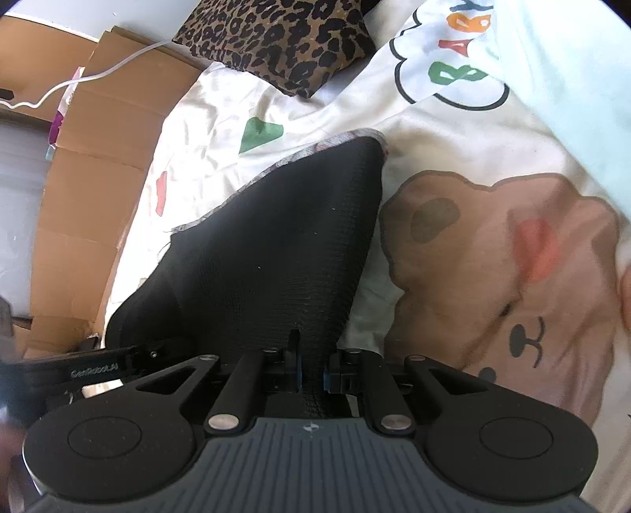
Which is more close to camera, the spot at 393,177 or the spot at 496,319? the spot at 496,319
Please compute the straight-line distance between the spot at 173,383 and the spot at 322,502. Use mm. 59 mm
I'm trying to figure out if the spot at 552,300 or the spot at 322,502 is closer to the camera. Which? the spot at 322,502
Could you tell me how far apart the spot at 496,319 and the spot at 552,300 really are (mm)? 35 mm
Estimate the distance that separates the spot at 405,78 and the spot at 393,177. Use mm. 88 mm
